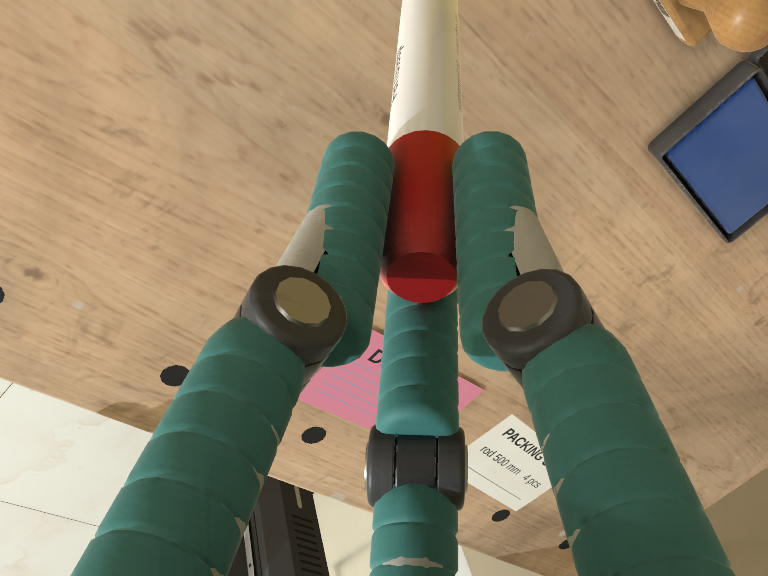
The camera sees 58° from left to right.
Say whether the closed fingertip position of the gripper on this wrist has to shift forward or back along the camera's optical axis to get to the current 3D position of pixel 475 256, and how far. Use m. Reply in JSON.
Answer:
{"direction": "back", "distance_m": 0.026}

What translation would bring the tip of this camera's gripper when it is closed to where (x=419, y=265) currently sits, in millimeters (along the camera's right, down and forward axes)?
(-1, 8, -13)

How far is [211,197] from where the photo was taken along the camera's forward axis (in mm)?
370

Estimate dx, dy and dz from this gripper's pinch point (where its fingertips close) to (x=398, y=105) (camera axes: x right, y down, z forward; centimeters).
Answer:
(-0.4, -2.8, 2.2)

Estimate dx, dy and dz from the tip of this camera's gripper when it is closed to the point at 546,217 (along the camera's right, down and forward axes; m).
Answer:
(0.096, -0.033, 0.310)

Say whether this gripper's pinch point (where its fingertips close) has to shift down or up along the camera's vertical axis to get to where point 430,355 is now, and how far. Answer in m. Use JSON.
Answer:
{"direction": "down", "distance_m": 0.023}

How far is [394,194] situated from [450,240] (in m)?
0.02

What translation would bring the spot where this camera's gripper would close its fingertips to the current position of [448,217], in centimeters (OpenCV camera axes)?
(0.4, -0.1, -0.9)

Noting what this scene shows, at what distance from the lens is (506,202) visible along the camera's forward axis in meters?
0.11

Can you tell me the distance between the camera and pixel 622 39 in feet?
1.23

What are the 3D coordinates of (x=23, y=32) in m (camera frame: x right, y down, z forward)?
(-0.156, -0.111, 0.298)

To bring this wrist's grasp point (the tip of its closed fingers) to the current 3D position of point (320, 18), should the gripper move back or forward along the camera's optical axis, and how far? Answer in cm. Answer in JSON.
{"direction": "forward", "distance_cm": 19.8}

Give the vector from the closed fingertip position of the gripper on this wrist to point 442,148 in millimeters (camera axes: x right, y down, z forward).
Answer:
(4, -15, 4)

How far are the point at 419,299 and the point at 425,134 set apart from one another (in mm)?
35

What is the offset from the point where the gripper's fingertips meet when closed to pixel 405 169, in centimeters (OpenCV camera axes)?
(-0.3, -1.1, 0.0)

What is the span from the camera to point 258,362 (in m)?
0.08

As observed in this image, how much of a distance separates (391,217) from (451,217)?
0.01 m

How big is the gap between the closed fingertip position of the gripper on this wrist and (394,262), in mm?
16

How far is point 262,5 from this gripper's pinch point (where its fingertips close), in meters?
0.23

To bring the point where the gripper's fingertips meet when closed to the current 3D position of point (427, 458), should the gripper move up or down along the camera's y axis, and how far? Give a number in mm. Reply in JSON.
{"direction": "down", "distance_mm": 39}
